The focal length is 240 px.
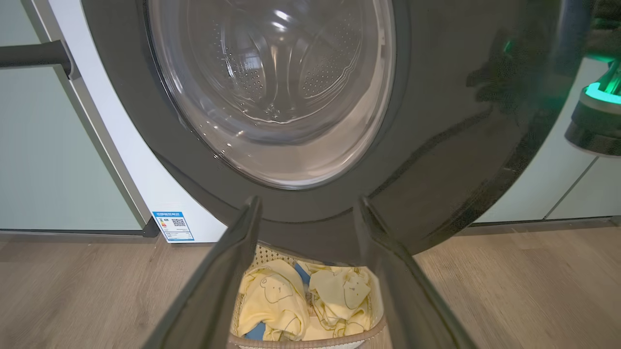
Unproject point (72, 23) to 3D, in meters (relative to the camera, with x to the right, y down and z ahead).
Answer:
(-0.318, -0.196, 0.293)

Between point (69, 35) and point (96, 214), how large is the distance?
39.4cm

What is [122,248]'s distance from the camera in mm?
627

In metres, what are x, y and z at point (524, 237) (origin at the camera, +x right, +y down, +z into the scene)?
(0.646, 0.205, 0.697)

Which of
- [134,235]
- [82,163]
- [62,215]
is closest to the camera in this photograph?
[82,163]

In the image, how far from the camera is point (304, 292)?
1.679ft

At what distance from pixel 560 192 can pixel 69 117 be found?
1063 millimetres

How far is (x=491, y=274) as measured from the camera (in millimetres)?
597

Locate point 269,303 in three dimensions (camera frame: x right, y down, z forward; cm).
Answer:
(-8.0, 25.6, 45.3)

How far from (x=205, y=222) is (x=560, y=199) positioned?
2.945 ft

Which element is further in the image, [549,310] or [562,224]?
[562,224]

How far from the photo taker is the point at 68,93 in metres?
0.354

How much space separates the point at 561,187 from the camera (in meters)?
0.563

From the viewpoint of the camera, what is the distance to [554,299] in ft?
1.782

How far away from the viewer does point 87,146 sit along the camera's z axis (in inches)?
16.24

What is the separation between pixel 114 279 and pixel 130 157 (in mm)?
346

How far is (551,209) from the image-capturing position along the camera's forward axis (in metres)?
0.618

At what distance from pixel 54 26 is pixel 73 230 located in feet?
1.642

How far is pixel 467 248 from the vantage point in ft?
2.159

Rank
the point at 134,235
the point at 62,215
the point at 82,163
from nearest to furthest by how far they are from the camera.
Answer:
the point at 82,163
the point at 62,215
the point at 134,235

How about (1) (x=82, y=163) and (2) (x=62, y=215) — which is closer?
(1) (x=82, y=163)

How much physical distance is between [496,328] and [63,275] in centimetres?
102.6
